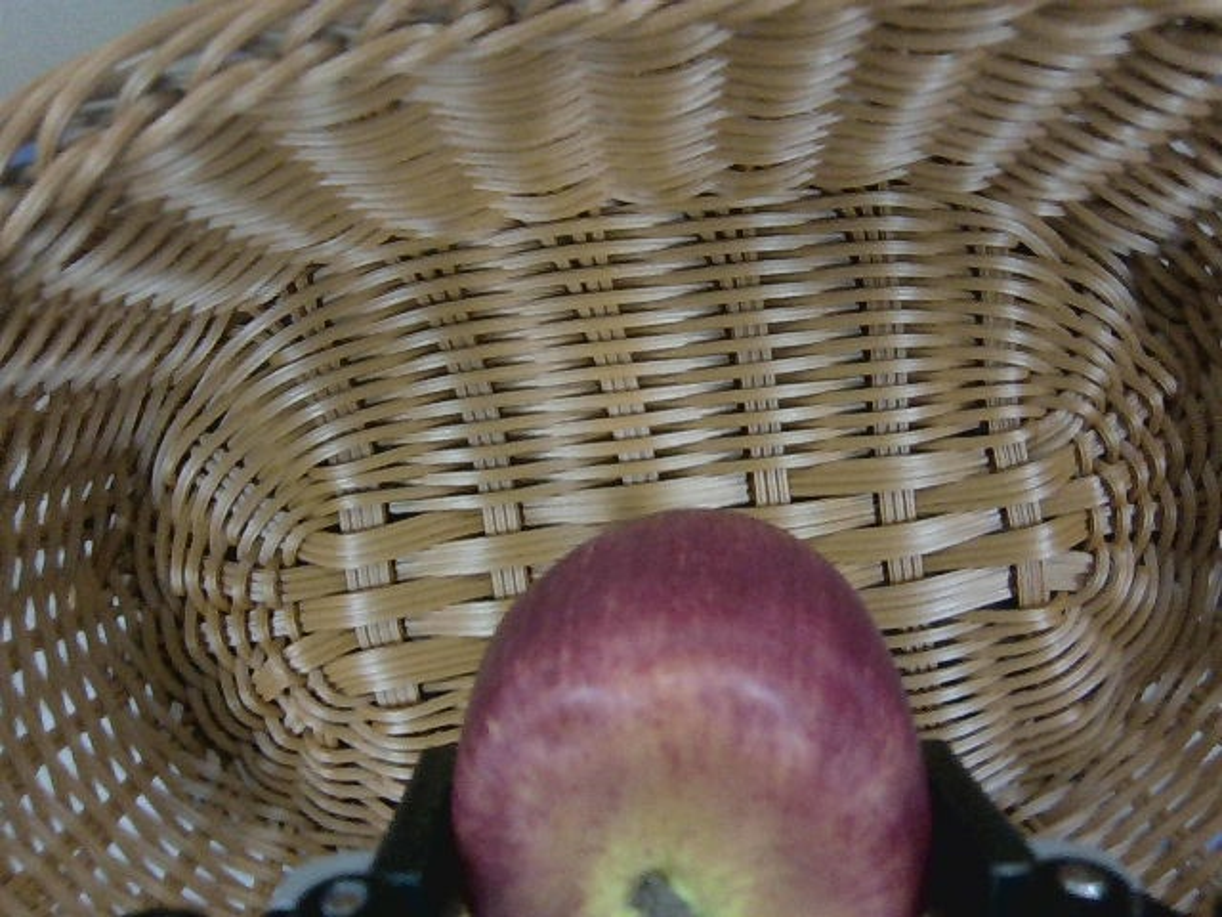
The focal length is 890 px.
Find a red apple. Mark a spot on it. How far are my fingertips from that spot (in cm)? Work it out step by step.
Where the fingertips would meet: at (680, 778), depth: about 16.0 cm
Red apple: at (690, 744), depth: about 11.8 cm
Ahead = object depth - fingertip depth = 11.8 - 16.0 = -4.2 cm
Right of the fingertips: about -0.2 cm
Down from the fingertips: about -2.0 cm
Total distance = sqrt(ahead^2 + right^2 + down^2) = sqrt((-4.2)^2 + (-0.2)^2 + (-2.0)^2) = 4.7 cm
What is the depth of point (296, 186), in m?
0.17
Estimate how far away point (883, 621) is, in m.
0.22
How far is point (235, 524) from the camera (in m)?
0.21
